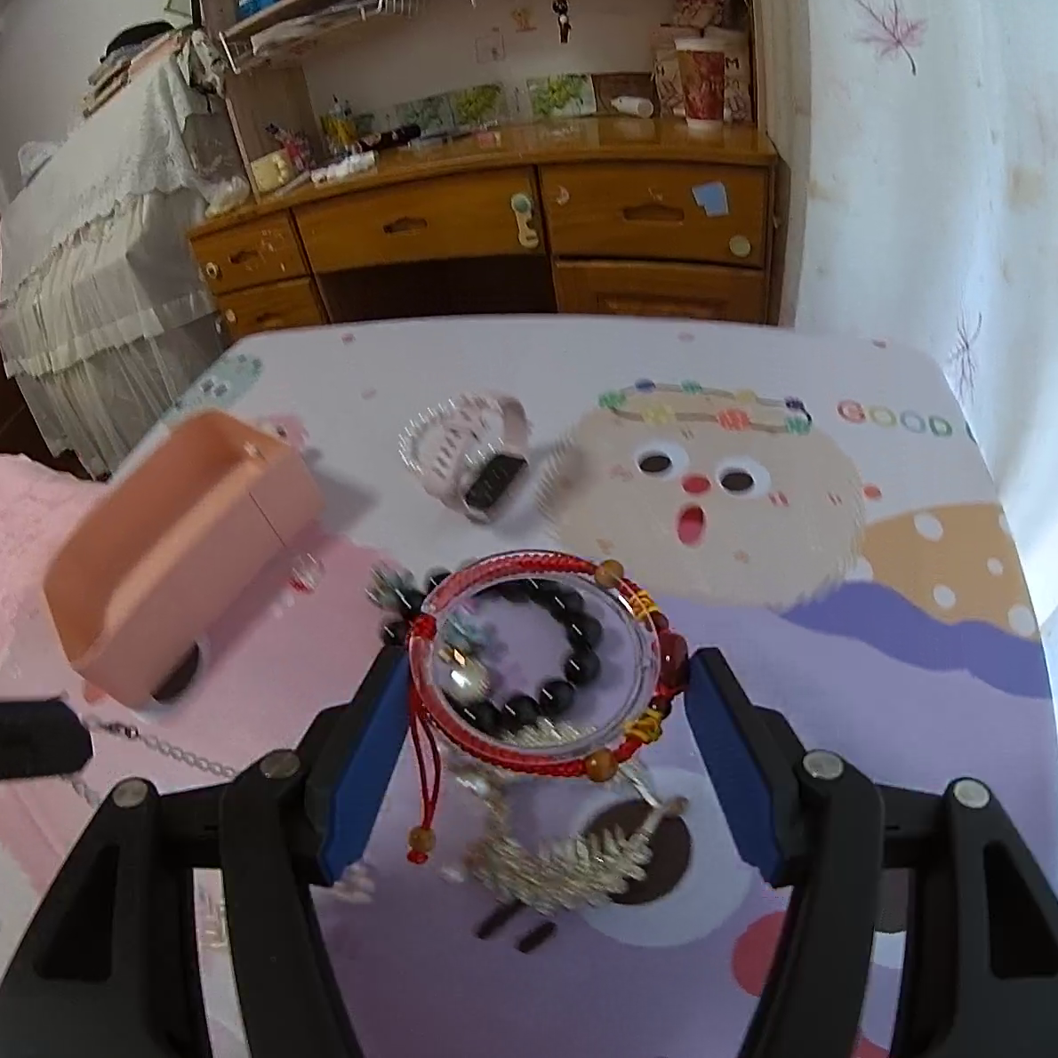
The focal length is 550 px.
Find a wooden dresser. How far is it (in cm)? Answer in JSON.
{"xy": [619, 217], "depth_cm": 71.0}
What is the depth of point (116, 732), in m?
0.208
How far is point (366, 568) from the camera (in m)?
0.265
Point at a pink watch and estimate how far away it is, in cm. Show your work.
Location: (470, 429)
Edge pixels: (432, 495), (502, 396)
Apparent size = sqrt((502 - 432)^2 + (495 - 396)^2) = 121 px
Actual size ≈ 5.8 cm
Distance = focal length * actual size / apparent size = 550 * 5.8 / 121 = 26.4 cm
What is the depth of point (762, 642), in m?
0.209
